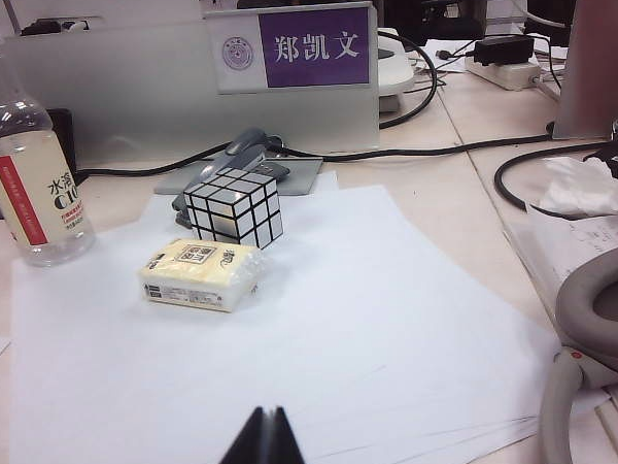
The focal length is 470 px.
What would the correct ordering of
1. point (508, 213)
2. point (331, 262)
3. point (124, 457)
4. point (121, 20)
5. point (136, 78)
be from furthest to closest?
1. point (121, 20)
2. point (136, 78)
3. point (508, 213)
4. point (331, 262)
5. point (124, 457)

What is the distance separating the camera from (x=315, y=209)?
47.4 cm

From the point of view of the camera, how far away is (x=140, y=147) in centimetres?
62.6

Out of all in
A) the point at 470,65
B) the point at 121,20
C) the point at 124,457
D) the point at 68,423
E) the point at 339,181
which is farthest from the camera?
the point at 470,65

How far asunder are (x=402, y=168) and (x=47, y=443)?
1.378 feet

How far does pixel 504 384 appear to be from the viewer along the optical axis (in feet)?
0.900

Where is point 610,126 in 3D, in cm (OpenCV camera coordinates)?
(35.6, -12.5, 55.3)

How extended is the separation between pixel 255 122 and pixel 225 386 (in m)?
0.377

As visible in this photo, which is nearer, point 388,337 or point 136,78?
point 388,337

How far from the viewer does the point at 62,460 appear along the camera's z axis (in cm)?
25.7

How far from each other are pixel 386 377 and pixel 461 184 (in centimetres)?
27.4

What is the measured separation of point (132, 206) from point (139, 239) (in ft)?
0.255

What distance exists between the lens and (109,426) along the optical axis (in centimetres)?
27.4

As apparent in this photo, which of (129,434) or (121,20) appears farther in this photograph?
(121,20)

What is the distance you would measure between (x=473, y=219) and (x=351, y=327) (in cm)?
18.0

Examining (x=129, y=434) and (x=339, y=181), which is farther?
(x=339, y=181)

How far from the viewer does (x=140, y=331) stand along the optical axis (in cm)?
34.1

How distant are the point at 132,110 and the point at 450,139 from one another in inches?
16.02

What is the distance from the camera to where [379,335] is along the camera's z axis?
1.034ft

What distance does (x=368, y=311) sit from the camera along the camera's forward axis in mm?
336

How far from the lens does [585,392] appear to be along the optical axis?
266mm

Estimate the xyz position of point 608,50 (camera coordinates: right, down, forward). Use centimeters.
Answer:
(32.7, -19.9, 51.0)

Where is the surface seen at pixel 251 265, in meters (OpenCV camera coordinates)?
(-0.044, 0.026, 0.357)
